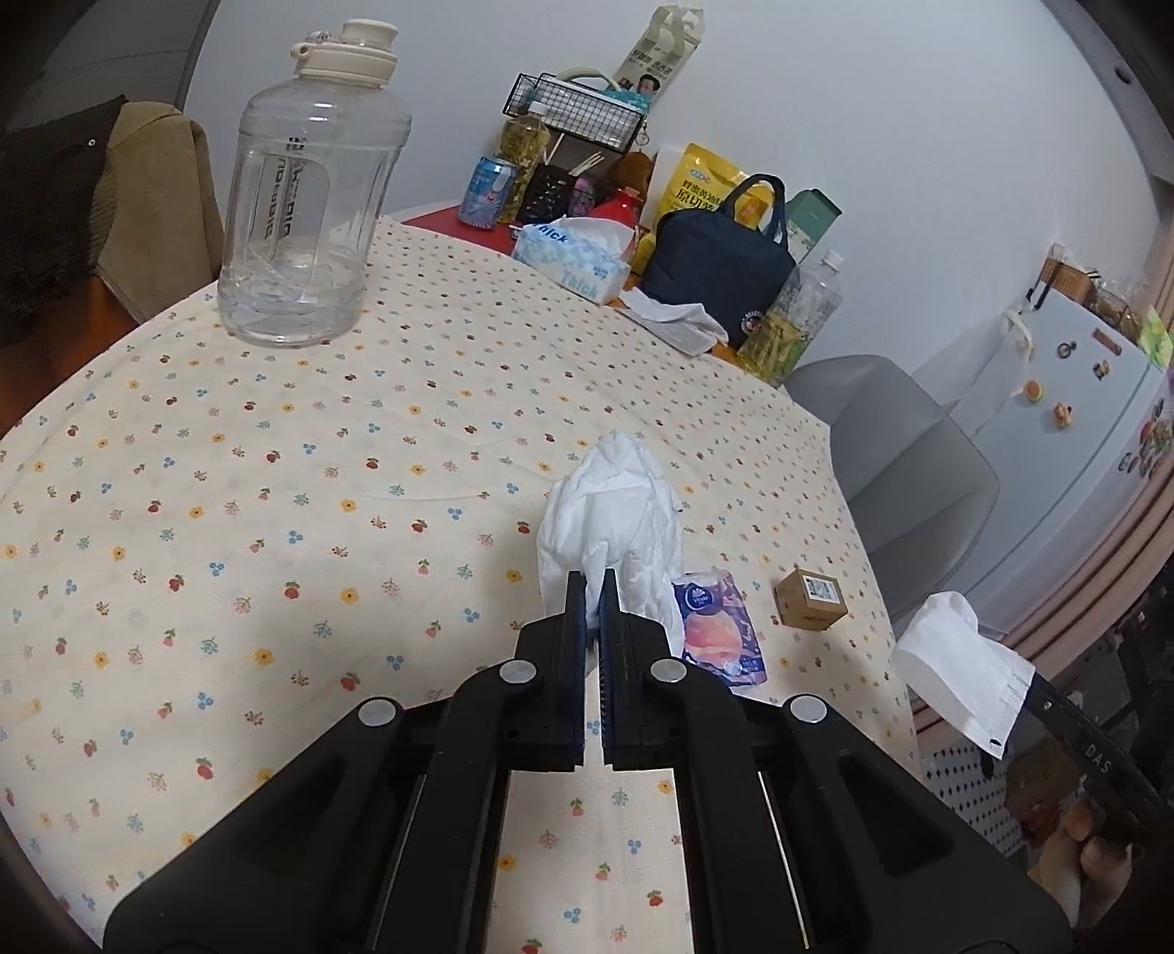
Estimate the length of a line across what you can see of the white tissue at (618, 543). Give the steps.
Real span ≈ 4.8 cm
Opposite edges: (537, 545), (681, 543)
Span in the image = sqrt((681 - 537)^2 + (545 - 543)^2) = 144 px
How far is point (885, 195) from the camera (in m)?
0.747
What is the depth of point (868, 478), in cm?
70.6
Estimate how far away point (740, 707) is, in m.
0.066
